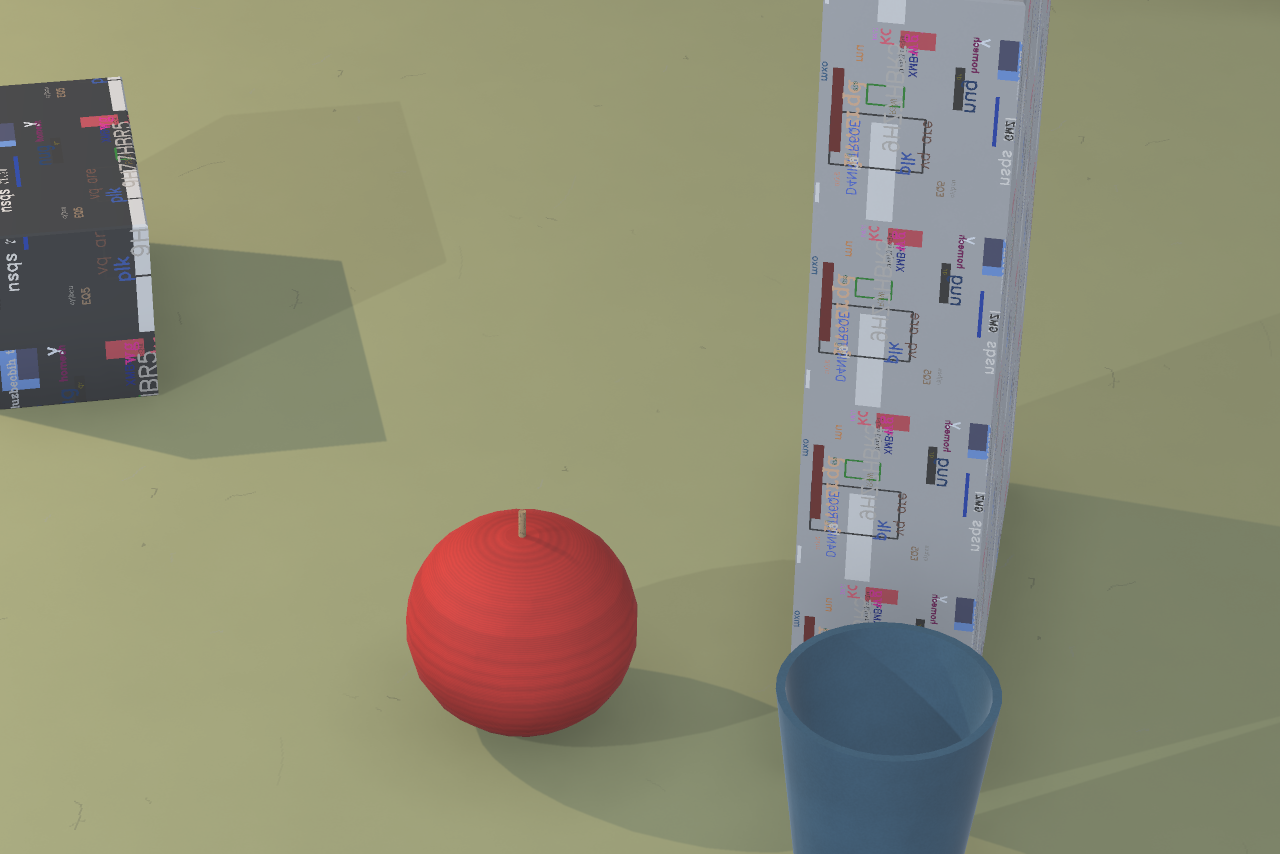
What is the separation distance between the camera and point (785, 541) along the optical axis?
57.42 inches

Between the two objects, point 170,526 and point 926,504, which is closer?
point 926,504

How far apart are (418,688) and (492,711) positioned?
0.201 feet

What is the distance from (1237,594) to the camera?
1436 millimetres

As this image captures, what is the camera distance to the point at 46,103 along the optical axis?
1564 millimetres

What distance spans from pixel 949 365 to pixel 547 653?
17.8cm

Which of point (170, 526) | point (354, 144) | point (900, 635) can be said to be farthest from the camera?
point (354, 144)

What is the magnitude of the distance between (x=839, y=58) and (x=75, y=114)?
47.1 centimetres

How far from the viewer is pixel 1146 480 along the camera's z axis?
4.908 feet

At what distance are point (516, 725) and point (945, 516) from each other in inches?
6.73

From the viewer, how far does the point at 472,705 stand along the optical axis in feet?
4.354

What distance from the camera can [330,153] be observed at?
66.60 inches

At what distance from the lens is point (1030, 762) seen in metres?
1.352

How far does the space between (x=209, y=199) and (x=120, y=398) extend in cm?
15.5

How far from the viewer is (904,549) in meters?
1.281

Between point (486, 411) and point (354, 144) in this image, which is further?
point (354, 144)

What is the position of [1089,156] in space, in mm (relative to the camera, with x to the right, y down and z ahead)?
(197, -118, 1701)

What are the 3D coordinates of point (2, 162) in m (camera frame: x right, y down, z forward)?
(-0.250, -0.104, 1.525)

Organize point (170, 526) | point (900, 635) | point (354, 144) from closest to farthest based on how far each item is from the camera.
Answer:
point (900, 635) → point (170, 526) → point (354, 144)

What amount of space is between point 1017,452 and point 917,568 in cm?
23.5

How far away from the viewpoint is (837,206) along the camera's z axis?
1.213m

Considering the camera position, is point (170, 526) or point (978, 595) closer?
point (978, 595)

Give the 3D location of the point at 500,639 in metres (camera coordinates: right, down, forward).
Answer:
(-0.047, 0.072, 1.313)
